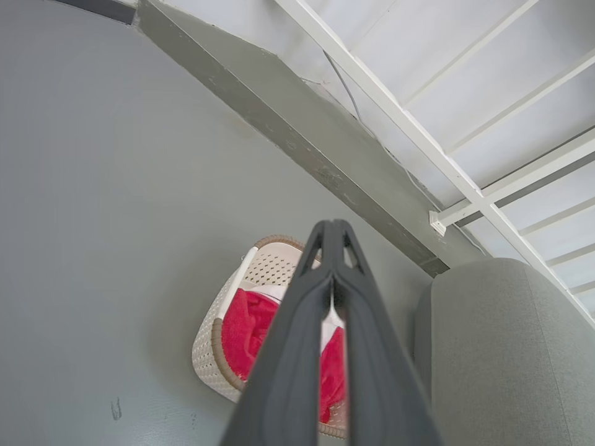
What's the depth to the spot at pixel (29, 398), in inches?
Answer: 13.0
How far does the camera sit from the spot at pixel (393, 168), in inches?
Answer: 39.5
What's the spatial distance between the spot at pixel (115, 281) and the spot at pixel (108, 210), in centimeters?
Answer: 11.3
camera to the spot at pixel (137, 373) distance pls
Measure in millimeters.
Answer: 401
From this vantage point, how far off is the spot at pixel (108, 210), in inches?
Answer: 18.7
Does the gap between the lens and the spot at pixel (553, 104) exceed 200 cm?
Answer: no
